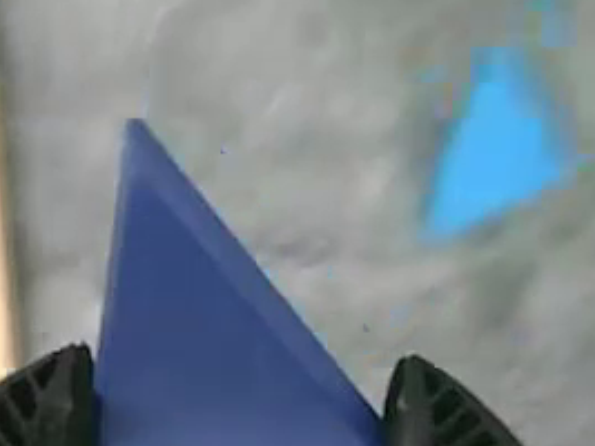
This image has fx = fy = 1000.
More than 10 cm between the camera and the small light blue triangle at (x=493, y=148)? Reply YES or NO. YES
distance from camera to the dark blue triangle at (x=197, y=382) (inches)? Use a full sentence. Relative to the camera, the dark blue triangle at (x=197, y=382) sits at a depth of 4.7 in.
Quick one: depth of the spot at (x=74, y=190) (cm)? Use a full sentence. The distance from the camera to the spot at (x=74, y=190) is 22.4 cm.
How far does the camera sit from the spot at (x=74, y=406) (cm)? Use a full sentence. The range from the camera to the spot at (x=74, y=406) is 11.6 cm.
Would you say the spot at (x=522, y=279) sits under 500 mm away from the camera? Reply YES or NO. YES
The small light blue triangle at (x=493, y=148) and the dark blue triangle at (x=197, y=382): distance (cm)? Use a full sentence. The direct distance between the small light blue triangle at (x=493, y=148) and the dark blue triangle at (x=197, y=382) works out to 12.0 cm.
